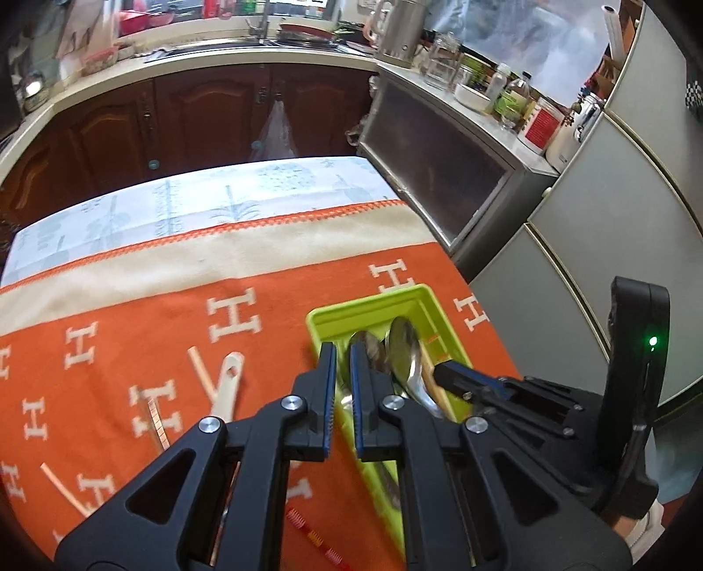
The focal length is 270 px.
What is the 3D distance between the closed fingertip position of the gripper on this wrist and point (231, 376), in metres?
0.101

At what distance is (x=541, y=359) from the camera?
0.500 metres

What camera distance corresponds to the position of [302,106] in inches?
30.47

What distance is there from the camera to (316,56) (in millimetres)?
633

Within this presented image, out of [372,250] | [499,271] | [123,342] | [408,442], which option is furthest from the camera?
[499,271]

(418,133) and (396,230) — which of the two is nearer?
(396,230)

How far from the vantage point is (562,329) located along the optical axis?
0.449 m

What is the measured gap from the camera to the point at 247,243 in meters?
0.278

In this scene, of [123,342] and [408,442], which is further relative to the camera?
[123,342]

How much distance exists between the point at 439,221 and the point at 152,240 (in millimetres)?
684

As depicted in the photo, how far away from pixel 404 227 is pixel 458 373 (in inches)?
9.09

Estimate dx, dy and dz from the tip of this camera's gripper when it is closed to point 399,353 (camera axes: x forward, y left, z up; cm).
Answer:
(8.7, -4.6, -3.0)

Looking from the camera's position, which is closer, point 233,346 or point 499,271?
point 233,346

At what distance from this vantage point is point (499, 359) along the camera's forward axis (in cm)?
27.0

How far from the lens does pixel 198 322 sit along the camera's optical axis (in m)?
0.216

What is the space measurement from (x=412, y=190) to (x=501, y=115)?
38.1 cm

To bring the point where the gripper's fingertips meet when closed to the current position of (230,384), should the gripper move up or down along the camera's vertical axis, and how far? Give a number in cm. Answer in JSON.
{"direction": "down", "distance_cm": 4.4}

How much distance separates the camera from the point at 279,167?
0.380 m

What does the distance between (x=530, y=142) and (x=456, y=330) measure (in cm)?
63.1

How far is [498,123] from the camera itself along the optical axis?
1.993 ft

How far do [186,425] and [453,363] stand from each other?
8.32 inches

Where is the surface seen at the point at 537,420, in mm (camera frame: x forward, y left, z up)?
(98, -100, -75)

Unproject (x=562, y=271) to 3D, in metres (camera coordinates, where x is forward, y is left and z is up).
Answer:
(0.446, -0.470, 0.011)

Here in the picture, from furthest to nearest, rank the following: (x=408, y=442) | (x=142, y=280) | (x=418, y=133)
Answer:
(x=418, y=133) > (x=142, y=280) > (x=408, y=442)

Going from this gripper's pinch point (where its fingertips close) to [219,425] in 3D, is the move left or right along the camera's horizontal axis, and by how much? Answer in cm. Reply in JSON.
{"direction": "left", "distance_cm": 3.6}

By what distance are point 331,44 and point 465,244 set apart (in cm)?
90.9

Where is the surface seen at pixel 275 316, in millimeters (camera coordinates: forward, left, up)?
(240, 63, -37)
